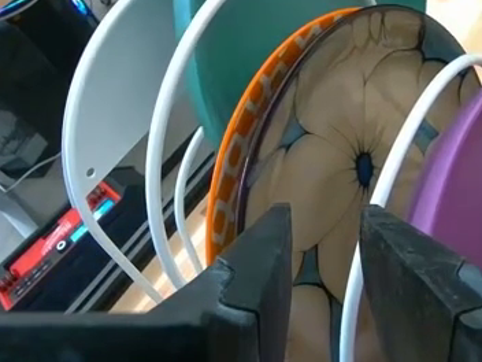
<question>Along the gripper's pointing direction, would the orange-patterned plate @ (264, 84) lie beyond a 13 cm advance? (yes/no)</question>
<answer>No.</answer>
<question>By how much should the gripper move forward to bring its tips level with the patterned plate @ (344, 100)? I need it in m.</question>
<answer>0.114 m.</answer>
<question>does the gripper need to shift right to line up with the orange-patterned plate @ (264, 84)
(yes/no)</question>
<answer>No.</answer>
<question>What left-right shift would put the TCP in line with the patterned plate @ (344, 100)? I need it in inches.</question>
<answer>Right: 0.7 in.</answer>
